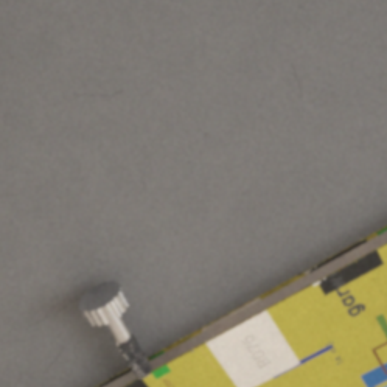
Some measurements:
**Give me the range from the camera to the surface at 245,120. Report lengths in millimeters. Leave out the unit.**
222

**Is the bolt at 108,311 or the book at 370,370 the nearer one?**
bolt

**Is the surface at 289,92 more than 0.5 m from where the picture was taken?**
Nope

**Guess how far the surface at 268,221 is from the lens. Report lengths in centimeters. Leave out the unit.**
23.8

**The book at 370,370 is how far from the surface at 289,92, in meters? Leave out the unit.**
0.125

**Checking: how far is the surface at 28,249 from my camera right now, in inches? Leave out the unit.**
8.9

